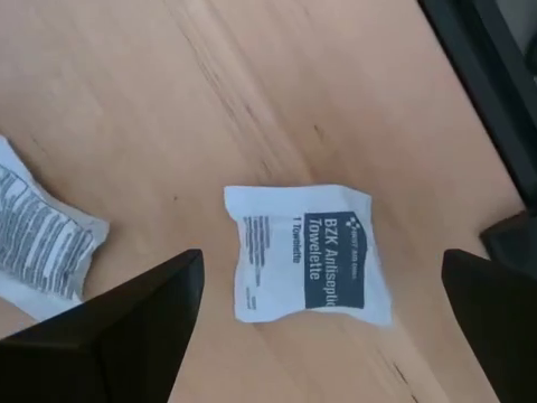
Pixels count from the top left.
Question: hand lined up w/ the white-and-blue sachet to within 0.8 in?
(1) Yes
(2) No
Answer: (1)

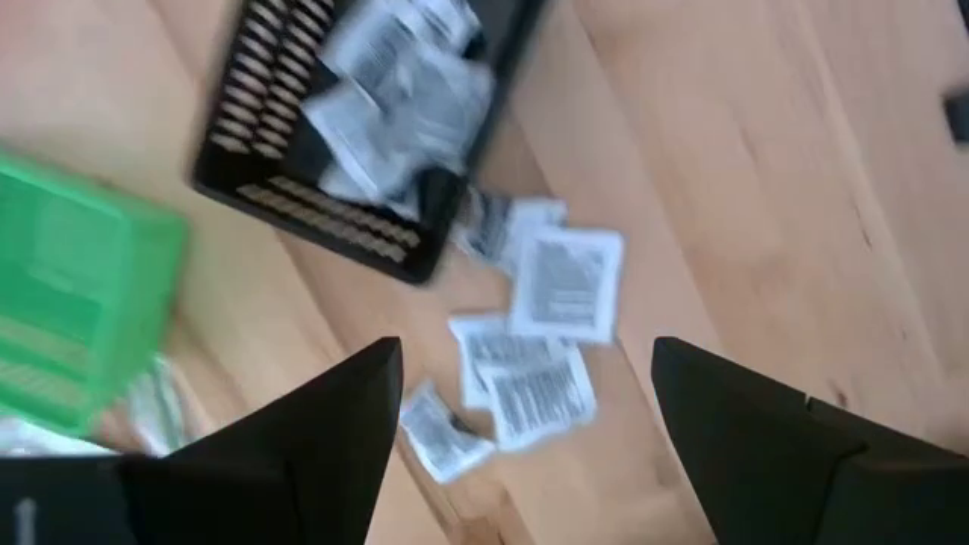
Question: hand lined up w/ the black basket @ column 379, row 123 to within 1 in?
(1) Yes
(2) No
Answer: (2)

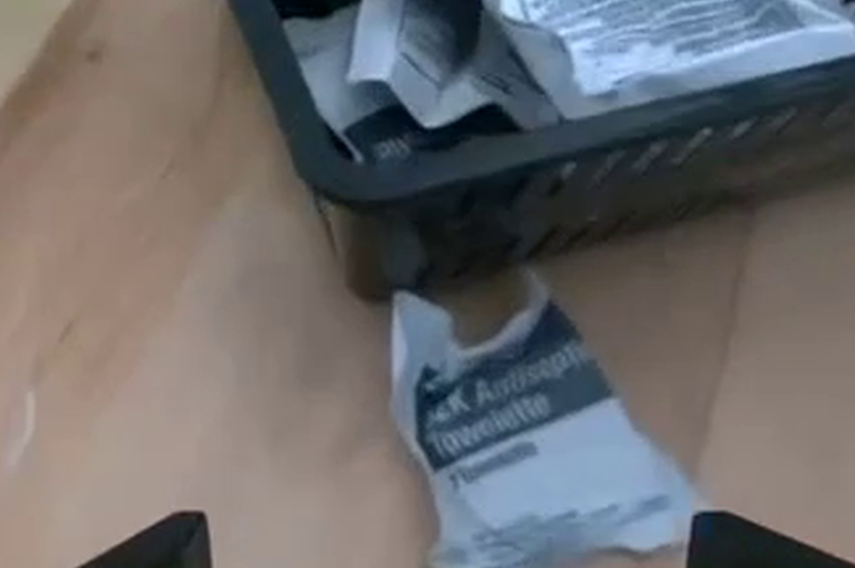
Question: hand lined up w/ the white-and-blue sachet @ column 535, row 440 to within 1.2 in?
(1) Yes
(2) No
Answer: (1)

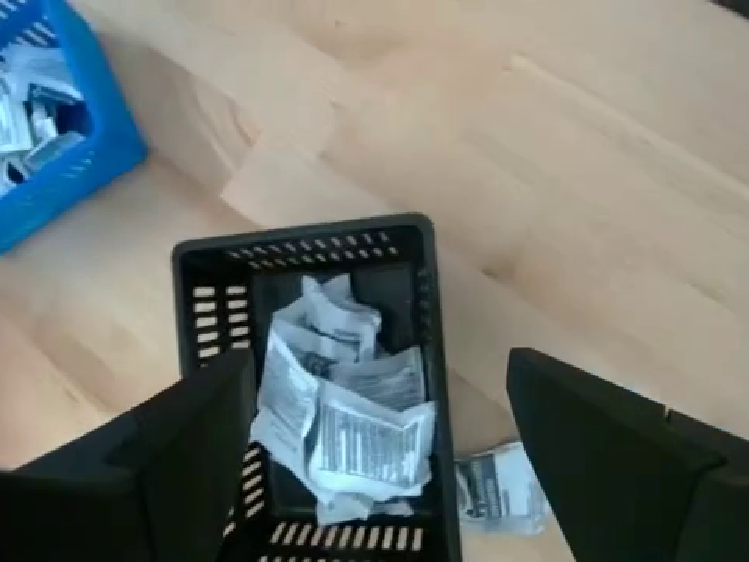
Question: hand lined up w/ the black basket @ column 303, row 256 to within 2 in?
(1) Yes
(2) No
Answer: (1)

